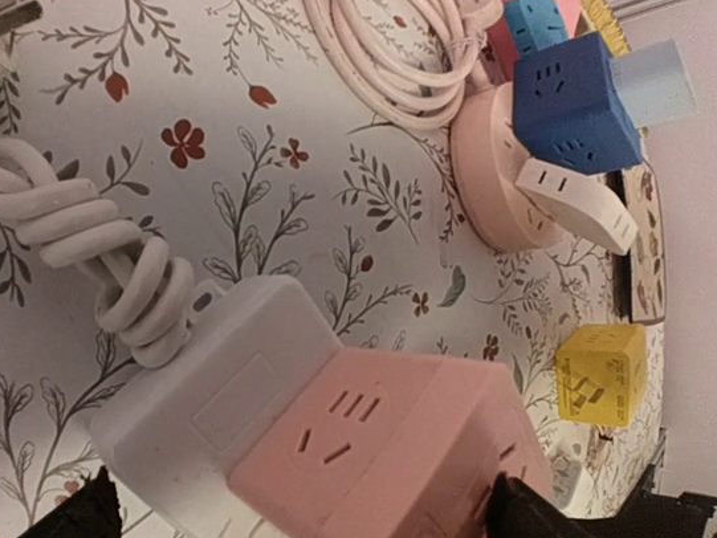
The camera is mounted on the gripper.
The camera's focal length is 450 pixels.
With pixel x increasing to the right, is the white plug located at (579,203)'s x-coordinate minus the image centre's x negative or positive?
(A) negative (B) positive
B
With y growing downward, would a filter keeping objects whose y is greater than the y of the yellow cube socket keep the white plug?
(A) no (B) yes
A
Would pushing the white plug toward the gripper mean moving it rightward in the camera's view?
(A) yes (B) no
B
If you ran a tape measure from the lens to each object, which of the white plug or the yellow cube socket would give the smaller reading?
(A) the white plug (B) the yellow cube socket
A
